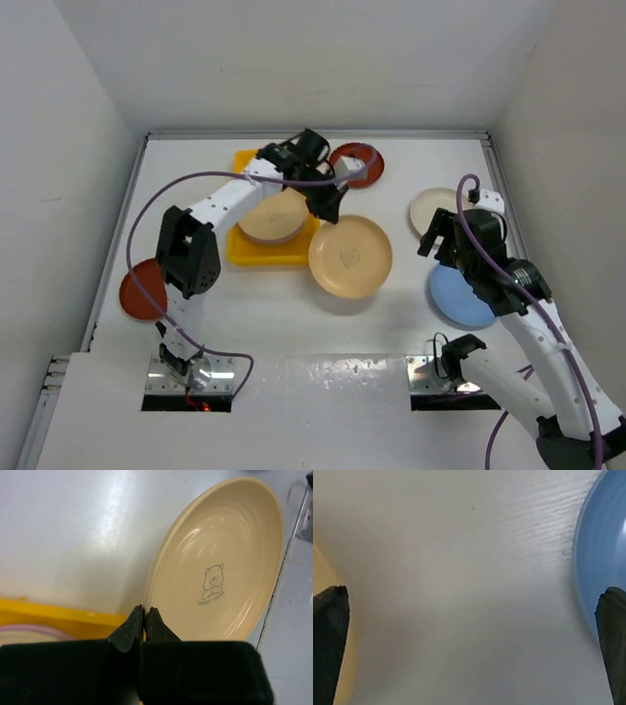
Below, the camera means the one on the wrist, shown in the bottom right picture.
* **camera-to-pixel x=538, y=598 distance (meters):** 0.36
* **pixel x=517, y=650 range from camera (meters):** 0.37
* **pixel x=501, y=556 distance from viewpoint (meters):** 0.36
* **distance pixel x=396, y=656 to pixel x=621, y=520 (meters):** 0.20
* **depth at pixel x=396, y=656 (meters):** 0.39
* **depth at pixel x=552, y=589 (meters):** 0.36
